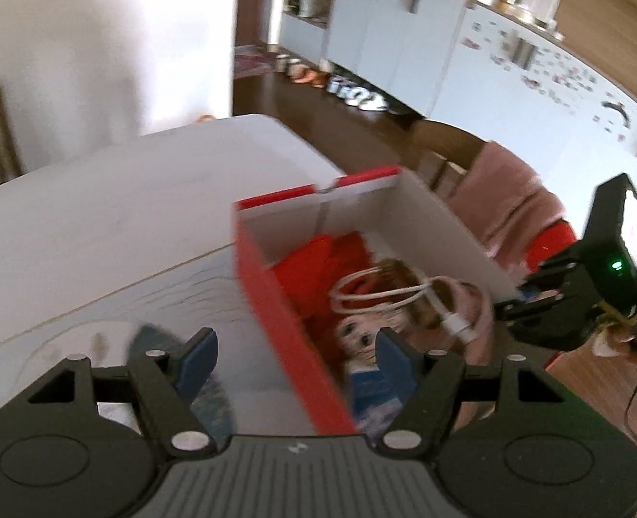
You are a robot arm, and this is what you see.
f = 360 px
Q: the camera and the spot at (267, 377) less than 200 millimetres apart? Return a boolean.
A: false
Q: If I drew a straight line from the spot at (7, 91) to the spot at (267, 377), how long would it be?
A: about 1109 millimetres
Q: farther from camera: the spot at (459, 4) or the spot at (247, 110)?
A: the spot at (247, 110)
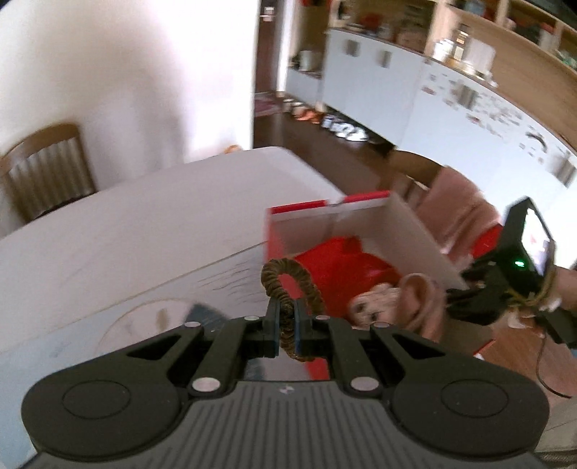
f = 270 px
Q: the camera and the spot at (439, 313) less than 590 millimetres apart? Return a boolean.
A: true
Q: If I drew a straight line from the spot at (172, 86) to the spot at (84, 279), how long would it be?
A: about 944 millimetres
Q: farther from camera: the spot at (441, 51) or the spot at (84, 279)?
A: the spot at (441, 51)
